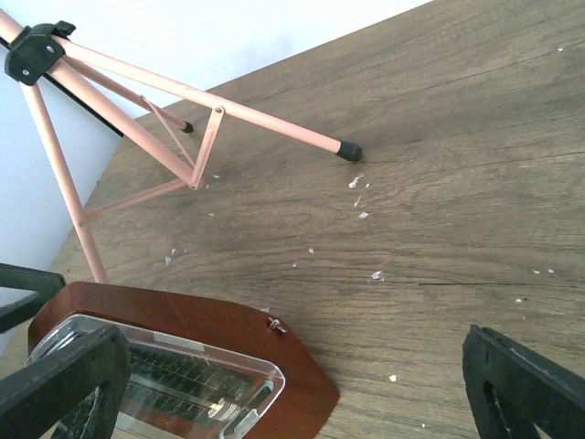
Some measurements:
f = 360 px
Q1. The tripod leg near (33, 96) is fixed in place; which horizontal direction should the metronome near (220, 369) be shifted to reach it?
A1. left

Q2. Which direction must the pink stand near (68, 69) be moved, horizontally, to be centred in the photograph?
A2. right

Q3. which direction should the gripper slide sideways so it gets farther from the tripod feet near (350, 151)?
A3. left

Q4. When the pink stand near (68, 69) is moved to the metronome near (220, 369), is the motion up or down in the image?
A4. down

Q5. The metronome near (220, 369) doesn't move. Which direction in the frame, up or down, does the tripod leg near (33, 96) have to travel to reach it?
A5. down

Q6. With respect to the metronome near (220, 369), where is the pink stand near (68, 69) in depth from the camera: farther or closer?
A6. farther

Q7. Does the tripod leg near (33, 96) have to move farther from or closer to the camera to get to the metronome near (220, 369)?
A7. closer

